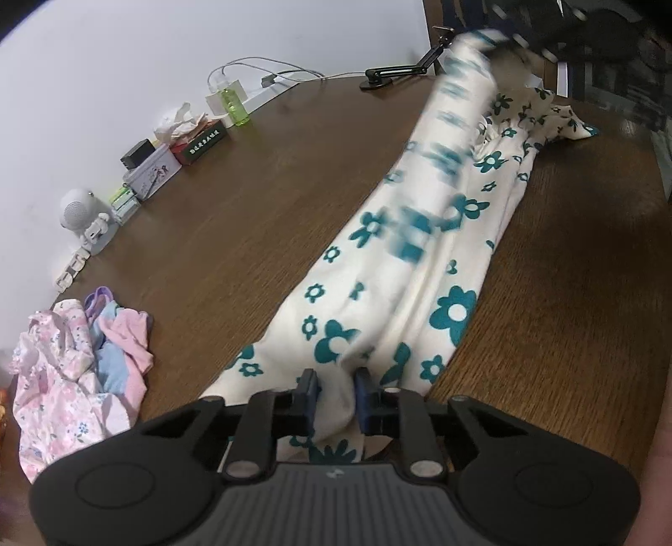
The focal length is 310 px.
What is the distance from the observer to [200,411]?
0.079 m

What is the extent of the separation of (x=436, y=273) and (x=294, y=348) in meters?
0.087

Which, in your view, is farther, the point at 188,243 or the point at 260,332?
the point at 188,243

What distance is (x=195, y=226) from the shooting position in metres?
0.318

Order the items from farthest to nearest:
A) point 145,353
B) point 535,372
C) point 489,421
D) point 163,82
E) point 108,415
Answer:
1. point 163,82
2. point 145,353
3. point 108,415
4. point 535,372
5. point 489,421

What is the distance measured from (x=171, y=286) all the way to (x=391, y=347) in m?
0.224

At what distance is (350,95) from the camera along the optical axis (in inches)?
16.37

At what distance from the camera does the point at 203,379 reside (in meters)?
0.195

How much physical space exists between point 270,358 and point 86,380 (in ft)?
0.580

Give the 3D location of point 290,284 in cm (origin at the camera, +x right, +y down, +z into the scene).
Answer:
(-3.2, -0.9, 21.6)

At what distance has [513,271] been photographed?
0.160 metres

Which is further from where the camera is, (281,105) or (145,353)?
(281,105)

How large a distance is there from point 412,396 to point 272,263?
0.565ft

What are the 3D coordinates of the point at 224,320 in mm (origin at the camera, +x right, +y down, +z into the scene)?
(-83, 18, 219)

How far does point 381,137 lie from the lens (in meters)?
0.298

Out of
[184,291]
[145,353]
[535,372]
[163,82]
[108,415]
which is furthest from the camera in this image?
[163,82]

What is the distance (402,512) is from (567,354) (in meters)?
0.133

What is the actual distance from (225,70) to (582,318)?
2.219 feet

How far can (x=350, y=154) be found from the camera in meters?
0.296

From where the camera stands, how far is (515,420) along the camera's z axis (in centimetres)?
7.1

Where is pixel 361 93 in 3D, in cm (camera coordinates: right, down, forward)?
(4.0, -31.8, 40.5)

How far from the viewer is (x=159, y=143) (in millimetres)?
447

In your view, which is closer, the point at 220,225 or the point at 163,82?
the point at 220,225
